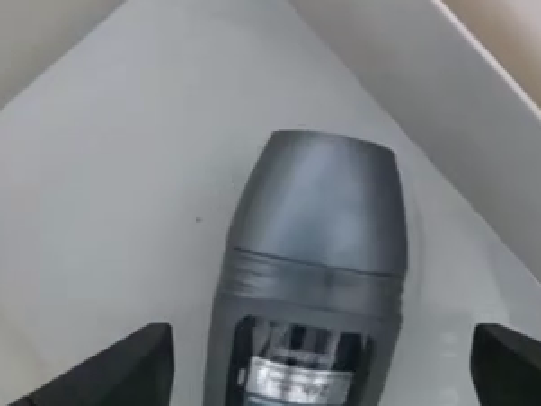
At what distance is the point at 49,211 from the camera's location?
168 millimetres

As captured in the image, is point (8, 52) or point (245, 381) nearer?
point (245, 381)

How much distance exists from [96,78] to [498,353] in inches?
5.24

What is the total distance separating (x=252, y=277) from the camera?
128 millimetres

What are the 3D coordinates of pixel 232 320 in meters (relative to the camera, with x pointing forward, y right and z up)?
(0.128, -0.008, -0.026)

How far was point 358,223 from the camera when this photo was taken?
13.3 cm

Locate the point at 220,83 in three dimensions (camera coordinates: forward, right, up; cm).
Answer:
(17.3, -1.5, 3.4)

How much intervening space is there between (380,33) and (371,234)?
0.167 feet

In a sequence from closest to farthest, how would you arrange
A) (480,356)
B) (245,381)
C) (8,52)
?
(480,356), (245,381), (8,52)

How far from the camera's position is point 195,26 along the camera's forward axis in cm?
17.4

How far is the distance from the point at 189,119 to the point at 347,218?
63mm

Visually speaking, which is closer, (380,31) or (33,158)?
(380,31)

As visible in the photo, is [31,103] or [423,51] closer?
[423,51]

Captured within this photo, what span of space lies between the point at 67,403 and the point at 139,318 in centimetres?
9.4

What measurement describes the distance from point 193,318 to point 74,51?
0.085 metres

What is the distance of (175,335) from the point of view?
165mm

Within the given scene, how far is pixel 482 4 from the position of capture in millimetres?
127

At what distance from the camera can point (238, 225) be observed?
0.137 m

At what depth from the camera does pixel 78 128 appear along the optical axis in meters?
0.171

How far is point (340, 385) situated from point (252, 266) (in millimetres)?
33

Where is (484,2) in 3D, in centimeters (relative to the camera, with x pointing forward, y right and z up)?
(12.6, 4.5, 4.2)

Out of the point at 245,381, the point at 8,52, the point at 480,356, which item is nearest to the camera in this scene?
the point at 480,356

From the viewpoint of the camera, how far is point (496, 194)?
154 mm
